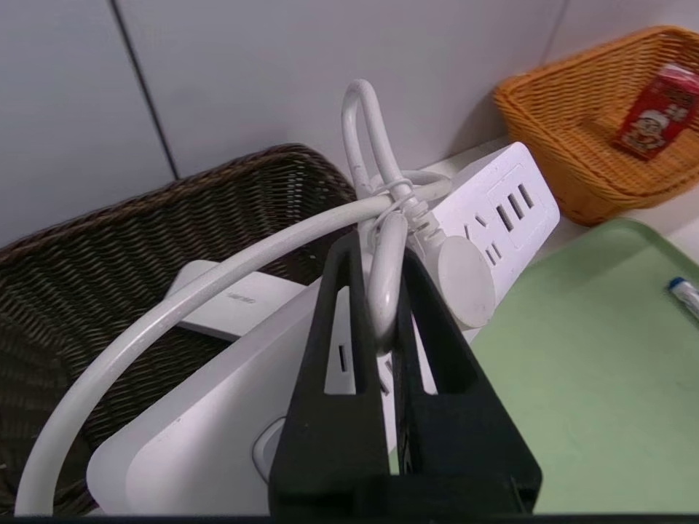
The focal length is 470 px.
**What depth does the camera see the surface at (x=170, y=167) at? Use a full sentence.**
In camera coordinates, the surface at (x=170, y=167) has a depth of 0.366 metres.

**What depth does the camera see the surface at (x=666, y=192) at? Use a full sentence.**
In camera coordinates, the surface at (x=666, y=192) has a depth of 0.414 metres.

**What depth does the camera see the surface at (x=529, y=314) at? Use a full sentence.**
In camera coordinates, the surface at (x=529, y=314) has a depth of 0.434 metres.

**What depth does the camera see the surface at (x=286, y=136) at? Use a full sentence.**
In camera coordinates, the surface at (x=286, y=136) has a depth of 0.403 metres.

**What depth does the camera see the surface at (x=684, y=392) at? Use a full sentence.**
In camera coordinates, the surface at (x=684, y=392) has a depth of 0.395 metres.

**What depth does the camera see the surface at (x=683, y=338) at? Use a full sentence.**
In camera coordinates, the surface at (x=683, y=338) has a depth of 0.424 metres.

